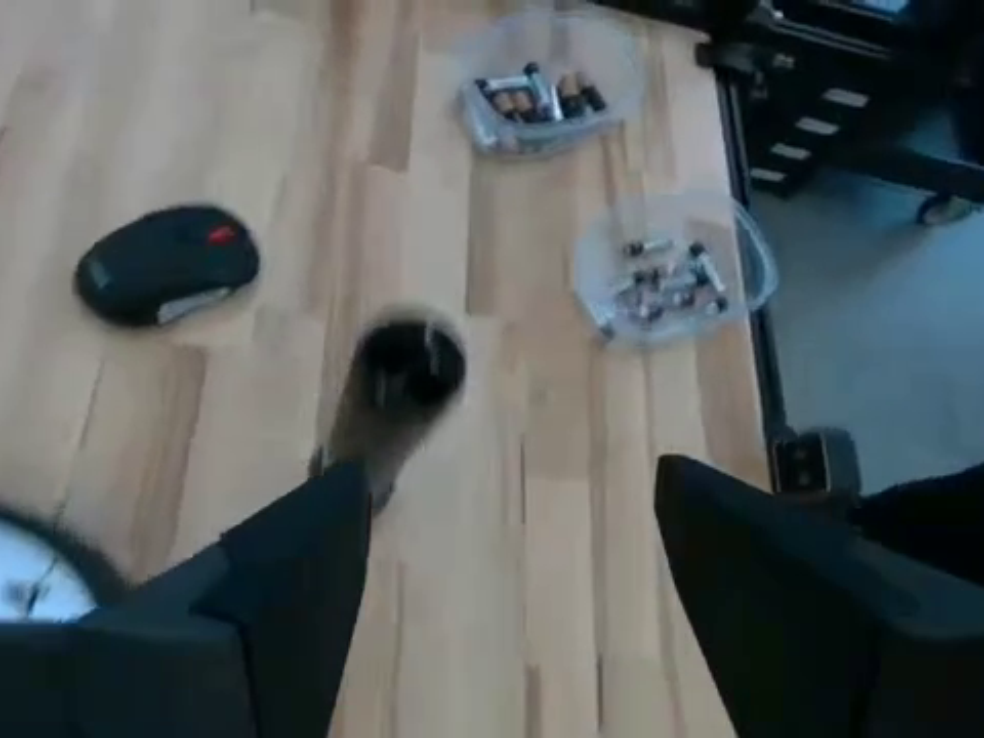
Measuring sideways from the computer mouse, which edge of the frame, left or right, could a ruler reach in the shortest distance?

left

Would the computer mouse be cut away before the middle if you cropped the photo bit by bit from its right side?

no

